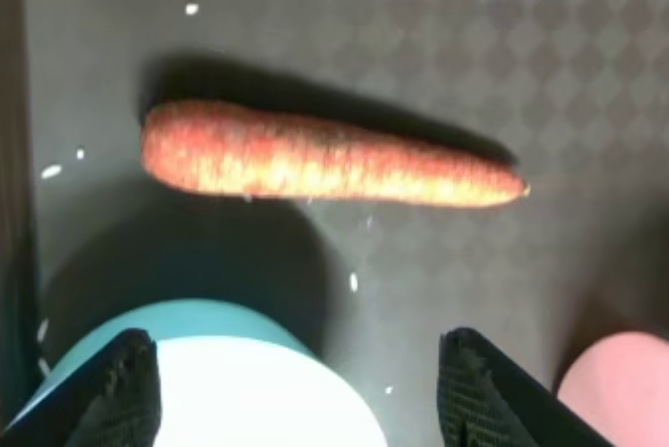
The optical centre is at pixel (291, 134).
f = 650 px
From the gripper camera's point of view, where exactly is the carrot? Please answer with x, y, z in millimeters using the axes x right, y down, z forward.
-19, 4, 182

